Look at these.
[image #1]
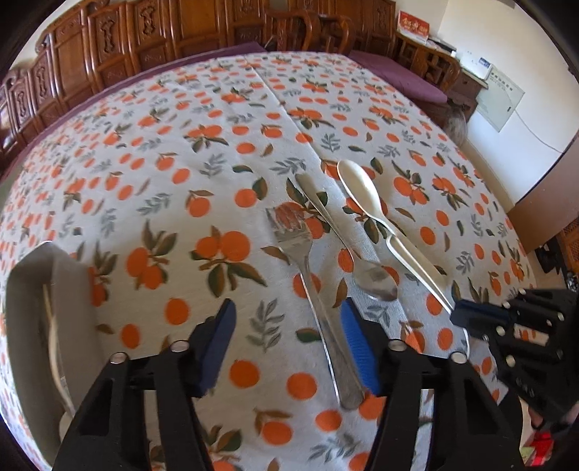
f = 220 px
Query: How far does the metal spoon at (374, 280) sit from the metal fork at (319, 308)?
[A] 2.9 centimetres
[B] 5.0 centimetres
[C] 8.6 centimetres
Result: B
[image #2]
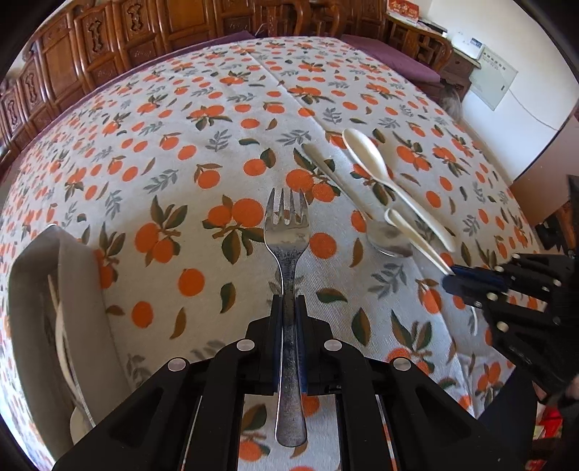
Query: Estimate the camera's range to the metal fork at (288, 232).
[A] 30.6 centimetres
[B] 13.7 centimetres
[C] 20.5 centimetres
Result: B
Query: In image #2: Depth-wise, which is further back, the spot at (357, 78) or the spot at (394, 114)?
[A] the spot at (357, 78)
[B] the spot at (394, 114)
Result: A
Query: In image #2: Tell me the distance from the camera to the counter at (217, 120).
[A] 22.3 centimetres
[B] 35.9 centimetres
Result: A
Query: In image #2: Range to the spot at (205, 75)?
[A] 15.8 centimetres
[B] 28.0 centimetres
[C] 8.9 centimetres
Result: B
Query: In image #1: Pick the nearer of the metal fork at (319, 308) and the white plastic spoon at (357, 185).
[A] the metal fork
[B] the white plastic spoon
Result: A
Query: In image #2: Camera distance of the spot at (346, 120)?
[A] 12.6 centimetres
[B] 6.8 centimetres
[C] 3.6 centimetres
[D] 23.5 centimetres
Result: D
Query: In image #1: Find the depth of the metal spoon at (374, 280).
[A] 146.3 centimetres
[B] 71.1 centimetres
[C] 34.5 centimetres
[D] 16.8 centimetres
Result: D
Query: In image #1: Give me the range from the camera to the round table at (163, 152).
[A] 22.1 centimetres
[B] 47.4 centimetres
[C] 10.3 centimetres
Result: A
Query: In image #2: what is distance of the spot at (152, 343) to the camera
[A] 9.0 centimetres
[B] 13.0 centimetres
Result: B
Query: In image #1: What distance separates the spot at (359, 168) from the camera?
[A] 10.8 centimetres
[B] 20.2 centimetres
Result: B
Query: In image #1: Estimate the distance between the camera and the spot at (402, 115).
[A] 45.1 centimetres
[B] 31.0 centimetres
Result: B
